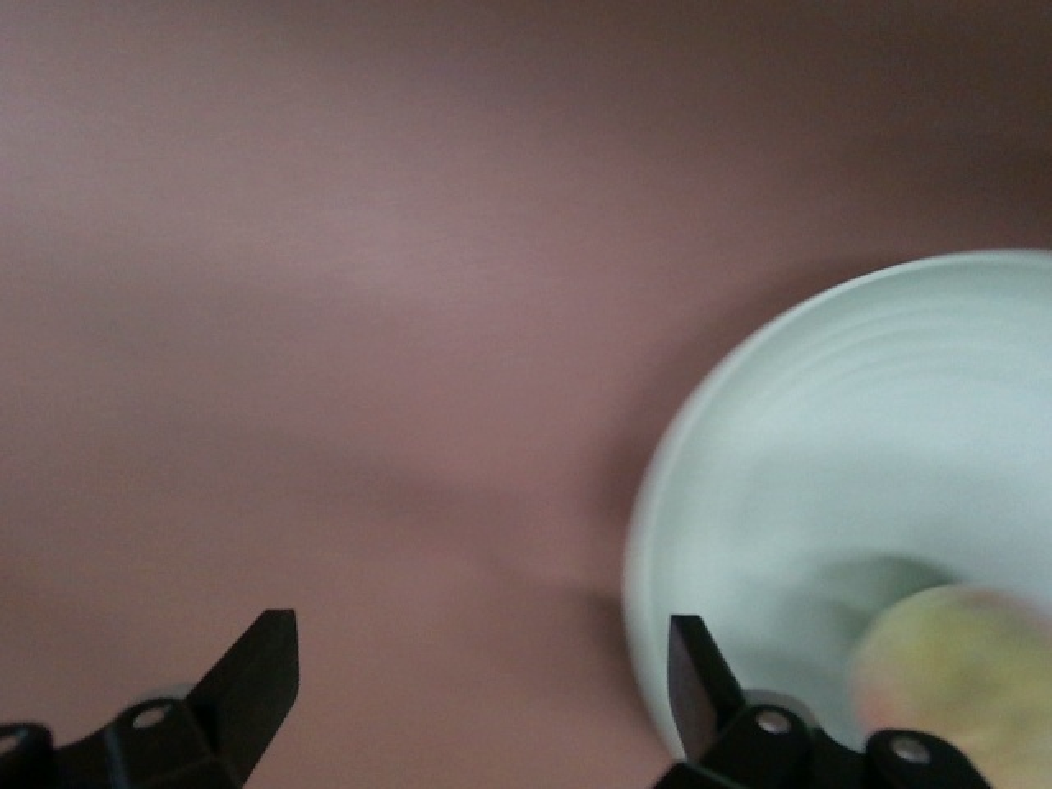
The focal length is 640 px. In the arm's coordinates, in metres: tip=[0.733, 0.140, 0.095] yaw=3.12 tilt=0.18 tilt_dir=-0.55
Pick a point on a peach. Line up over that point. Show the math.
Peach: pixel (962, 674)
Going straight down, the gripper lands at: (538, 539)
Gap right in the picture ≈ 0.142 m
Gap up in the picture ≈ -0.033 m
Picture right, in the arm's axes = (cos(yaw), sin(yaw)) = (cos(3.12), sin(3.12)) = (-1.000, 0.022)
Picture up, in the arm's axes = (-sin(yaw), cos(yaw)) = (-0.022, -1.000)
Move = gap right × picture right + gap up × picture up = 0.142 × (-1.000, 0.022) + (-0.033) × (-0.022, -1.000) = (-0.141, 0.036) m
Goal = tip + move = (0.733, 0.140) + (-0.141, 0.036) = (0.592, 0.176) m
Distance to move = √((-0.141)² + 0.036²) = 0.146 m
Lined up already (within 0.02 m)? 0.146 ≥ 0.02, so no
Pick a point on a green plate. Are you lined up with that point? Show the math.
Green plate: pixel (822, 477)
Going straight down, the gripper lands at: (538, 539)
Gap right in the picture ≈ 0.107 m
Gap up in the picture ≈ 0.026 m
Picture right, in the arm's axes = (cos(yaw), sin(yaw)) = (cos(3.12), sin(3.12)) = (-1.000, 0.022)
Picture up, in the arm's axes = (-sin(yaw), cos(yaw)) = (-0.022, -1.000)
Move = gap right × picture right + gap up × picture up = 0.107 × (-1.000, 0.022) + 0.026 × (-0.022, -1.000) = (-0.108, -0.024) m
Goal = tip + move = (0.733, 0.140) + (-0.108, -0.024) = (0.625, 0.116) m
Distance to move = √((-0.108)² + (-0.024)²) = 0.111 m
Lined up (within 0.02 m)? 0.111 ≥ 0.02, so no
